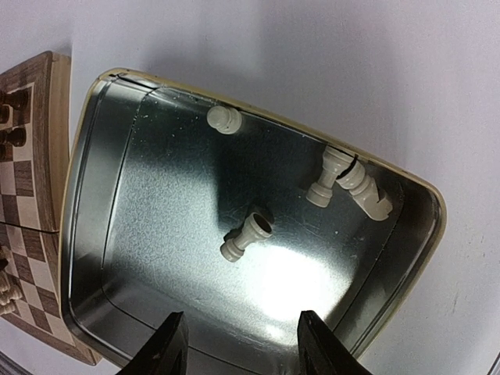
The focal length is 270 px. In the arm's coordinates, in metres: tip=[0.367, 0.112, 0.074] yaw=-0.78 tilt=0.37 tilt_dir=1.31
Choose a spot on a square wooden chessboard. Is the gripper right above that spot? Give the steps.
Square wooden chessboard: at (33, 168)
Where the gripper would land: (265, 252)
Offset right in the picture ≈ -0.177 m
Offset up in the picture ≈ 0.058 m
Picture right, in the arm's axes = (cos(yaw), sin(yaw)) = (cos(-0.78), sin(-0.78)) = (0.711, -0.703)
Picture up, in the arm's axes = (-sin(yaw), cos(yaw)) = (0.703, 0.711)
Move = offset right × picture right + offset up × picture up = -0.177 × (0.711, -0.703) + 0.058 × (0.703, 0.711) = (-0.085, 0.166) m
Goal = tip + move = (0.367, 0.112) + (-0.085, 0.166) = (0.282, 0.278) m
Length of the move = √((-0.085)² + 0.166²) = 0.186 m
Lined up (within 0.02 m)? 0.186 ≥ 0.02, so no
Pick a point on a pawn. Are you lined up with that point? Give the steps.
Pawn: at (16, 99)
Where the gripper would land: (265, 252)
Offset right in the picture ≈ -0.191 m
Offset up in the picture ≈ 0.115 m
Picture right, in the arm's axes = (cos(yaw), sin(yaw)) = (cos(-0.78), sin(-0.78)) = (0.711, -0.703)
Picture up, in the arm's axes = (-sin(yaw), cos(yaw)) = (0.703, 0.711)
Move = offset right × picture right + offset up × picture up = -0.191 × (0.711, -0.703) + 0.115 × (0.703, 0.711) = (-0.055, 0.216) m
Goal = tip + move = (0.367, 0.112) + (-0.055, 0.216) = (0.312, 0.328) m
Length of the move = √((-0.055)² + 0.216²) = 0.223 m
Lined up (within 0.02 m)? 0.223 ≥ 0.02, so no
